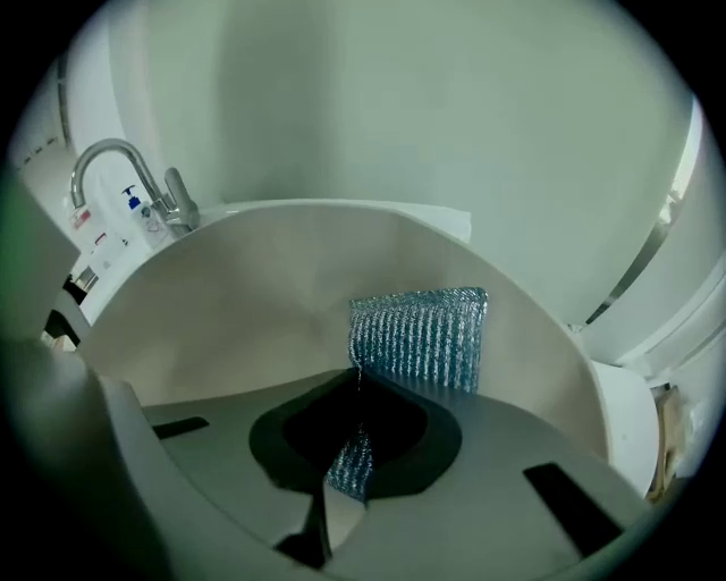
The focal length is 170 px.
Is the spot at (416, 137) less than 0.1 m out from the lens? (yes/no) no
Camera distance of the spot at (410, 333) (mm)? roughly 113 mm
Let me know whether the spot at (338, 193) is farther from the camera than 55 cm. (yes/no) no
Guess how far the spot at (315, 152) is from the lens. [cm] roughly 27.3 cm
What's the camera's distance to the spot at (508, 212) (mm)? roughly 250 mm
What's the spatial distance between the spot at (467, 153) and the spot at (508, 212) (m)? roughly 0.134 m
